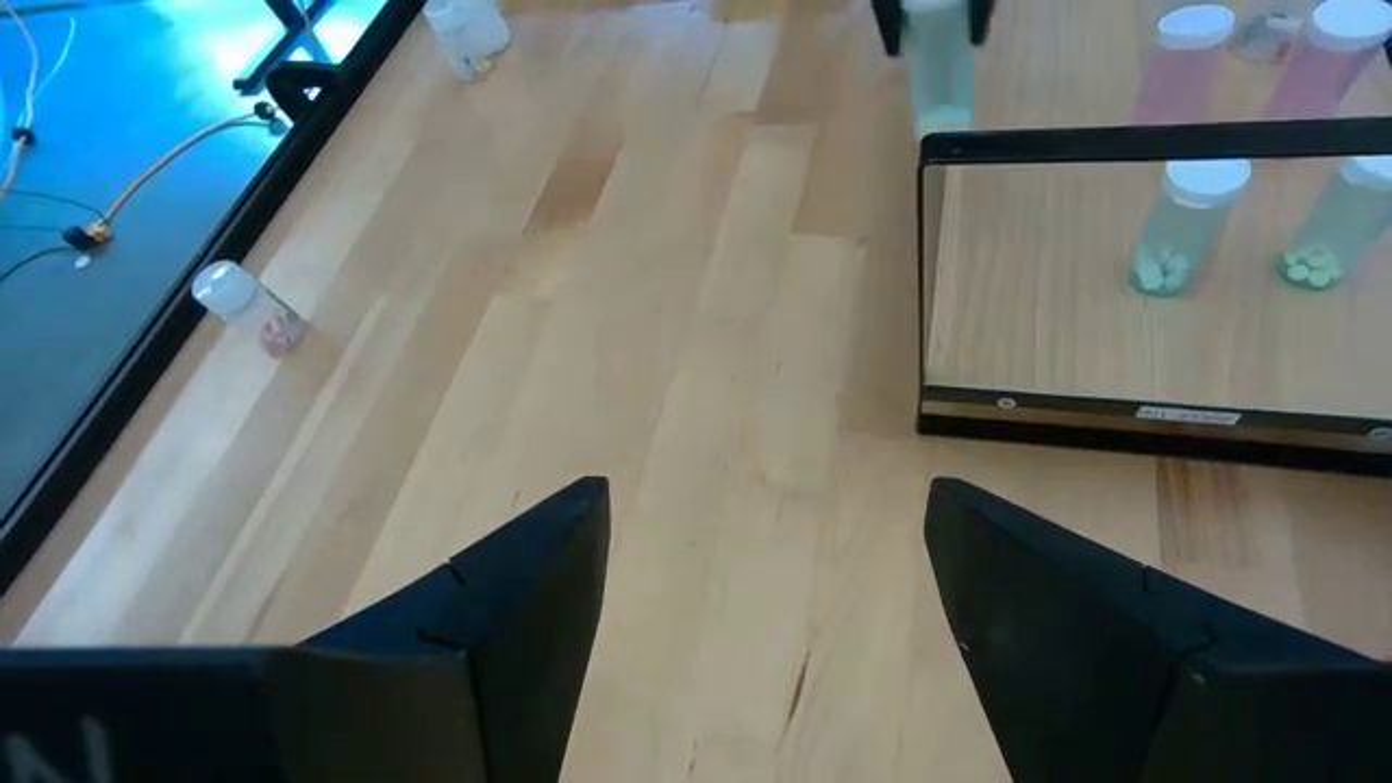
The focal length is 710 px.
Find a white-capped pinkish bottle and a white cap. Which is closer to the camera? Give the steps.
White-capped pinkish bottle: pixel (1177, 107), depth: about 31.9 cm
White cap: pixel (1206, 183), depth: about 25.3 cm
Depths: 25.3 < 31.9
Closer: white cap
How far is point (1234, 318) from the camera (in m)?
0.29
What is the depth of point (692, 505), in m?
0.35
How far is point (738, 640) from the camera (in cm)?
31.3
